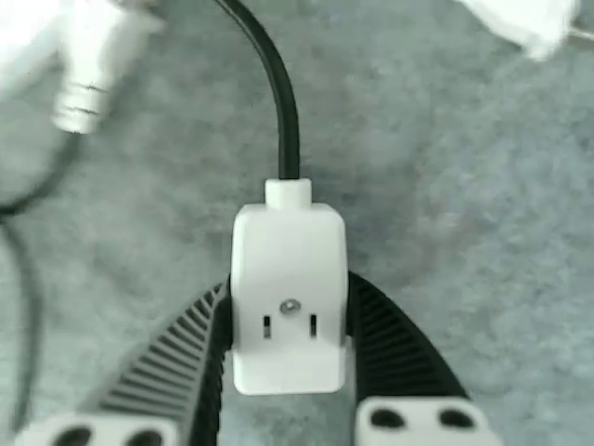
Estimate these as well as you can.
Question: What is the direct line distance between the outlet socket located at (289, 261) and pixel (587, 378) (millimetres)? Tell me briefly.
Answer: The distance from the outlet socket located at (289, 261) to pixel (587, 378) is 104 millimetres.

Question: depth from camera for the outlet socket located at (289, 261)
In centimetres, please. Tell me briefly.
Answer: The distance from the camera to the outlet socket located at (289, 261) is 10.9 centimetres.

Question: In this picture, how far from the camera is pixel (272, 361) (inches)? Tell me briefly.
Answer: The distance between the lens and pixel (272, 361) is 4.4 inches.

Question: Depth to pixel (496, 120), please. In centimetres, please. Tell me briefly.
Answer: Pixel (496, 120) has a depth from the camera of 11.6 centimetres.

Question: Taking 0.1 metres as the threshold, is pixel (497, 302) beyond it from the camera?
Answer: yes

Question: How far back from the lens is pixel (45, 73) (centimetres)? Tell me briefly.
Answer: Measured from the camera, pixel (45, 73) is 12.1 centimetres away.

